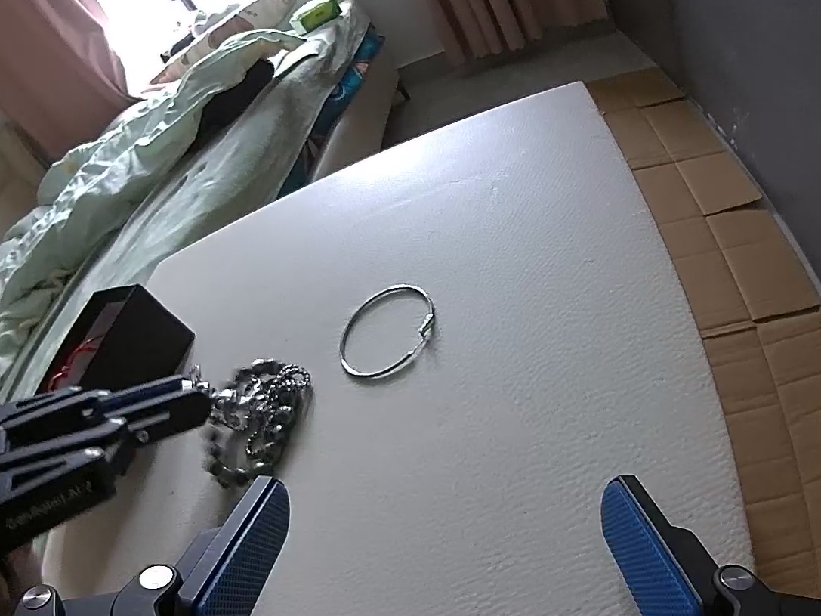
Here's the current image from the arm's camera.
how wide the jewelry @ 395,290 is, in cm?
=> roughly 5.1cm
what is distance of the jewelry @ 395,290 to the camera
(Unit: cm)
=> About 22.3cm from the camera.
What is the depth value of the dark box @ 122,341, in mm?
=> The camera is 245mm from the dark box @ 122,341.
